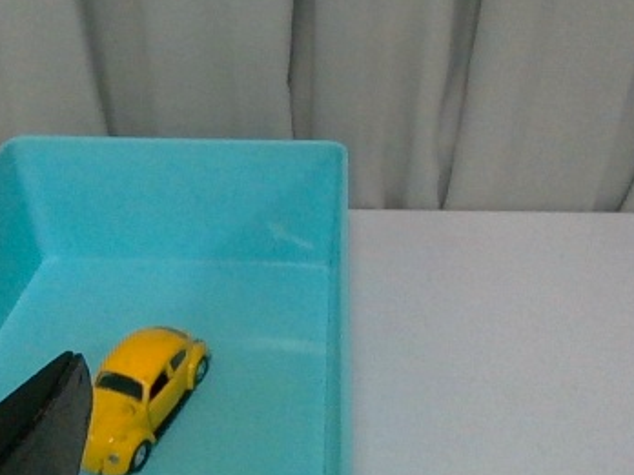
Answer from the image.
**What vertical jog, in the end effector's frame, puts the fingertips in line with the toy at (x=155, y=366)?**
down by 19.0 centimeters

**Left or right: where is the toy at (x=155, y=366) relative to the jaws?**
left

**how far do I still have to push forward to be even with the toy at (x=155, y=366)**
about 20.5 centimeters

